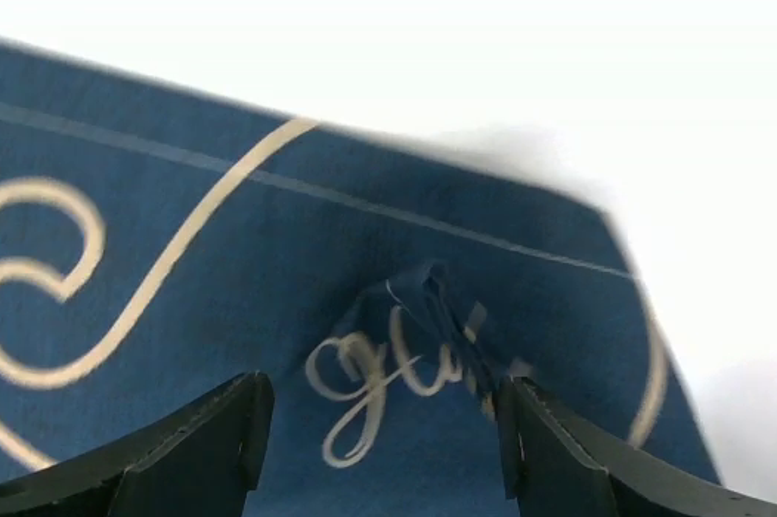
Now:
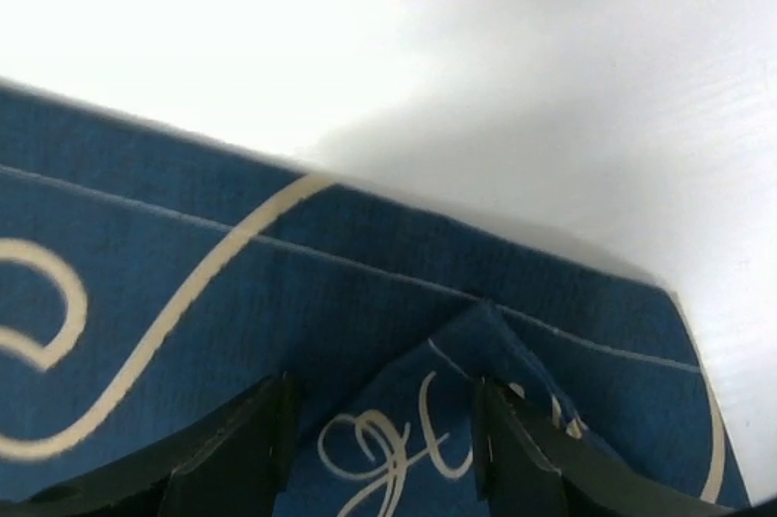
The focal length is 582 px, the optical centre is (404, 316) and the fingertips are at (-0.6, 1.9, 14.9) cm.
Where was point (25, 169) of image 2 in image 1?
[53, 114]
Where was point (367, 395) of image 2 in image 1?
[349, 319]
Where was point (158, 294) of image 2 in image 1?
[167, 227]
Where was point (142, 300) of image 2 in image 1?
[152, 233]
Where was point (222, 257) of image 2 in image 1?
[223, 192]
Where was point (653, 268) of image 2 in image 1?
[583, 188]
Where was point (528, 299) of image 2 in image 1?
[487, 222]
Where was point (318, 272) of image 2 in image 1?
[306, 204]
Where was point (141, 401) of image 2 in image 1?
[149, 329]
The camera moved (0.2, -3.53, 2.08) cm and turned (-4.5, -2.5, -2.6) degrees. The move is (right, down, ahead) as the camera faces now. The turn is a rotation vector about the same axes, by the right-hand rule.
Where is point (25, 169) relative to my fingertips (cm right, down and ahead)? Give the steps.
In image 1: (53, 114)
Lens distortion: small
Corrected for the turn = (53, 114) rotated by (4.5, 2.5, 2.6) degrees = (87, 52)
Disparity in y = 52 − 169 = -117 px
Pixels from centre = 52 − 316 = -264 px
Depth = (focal length × move down − pixels from centre × move ahead) / disparity = (582 × (-3.53) − (-264) × 2.08) / (-117) = (-2054.46 − (-549.12)) / (-117) = -1505.34 / (-117) = 12.9 cm
Right of the camera ≈ -8.6 cm
Down from the camera ≈ -3.3 cm
Offset = (right, down, depth) − fingertips = (-8.6, -3.3, 12.9) − (-0.6, 1.9, 14.9) = (-8.0, -5.2, -2.0) cm
Would closing now pinch that exact spot? no
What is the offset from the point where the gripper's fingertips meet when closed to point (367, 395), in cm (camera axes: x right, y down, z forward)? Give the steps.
In image 1: (349, 319)
Lens distortion: small
Corrected for the turn = (349, 319) rotated by (4.5, 2.5, 2.6) degrees = (375, 271)
Disparity in y = 271 − 395 = -124 px
Pixels from centre = 271 − 316 = -45 px
Depth = (focal length × move down − pixels from centre × move ahead) / disparity = (582 × (-3.53) − (-45) × 2.08) / (-124) = (-2054.46 − (-93.6)) / (-124) = -1960.86 / (-124) = 15.8 cm
Right of the camera = (x − centre x) × depth / focal length = (367 − 404) × 15.8 / 582 = -1.0 cm
Down from the camera = (y − centre y) × depth / focal length = (395 − 316) × 15.8 / 582 = 2.1 cm
Offset = (right, down, depth) − fingertips = (-1.0, 2.1, 15.8) − (-0.6, 1.9, 14.9) = (-0.4, 0.2, 0.9) cm
Would closing now pinch that exact spot? yes
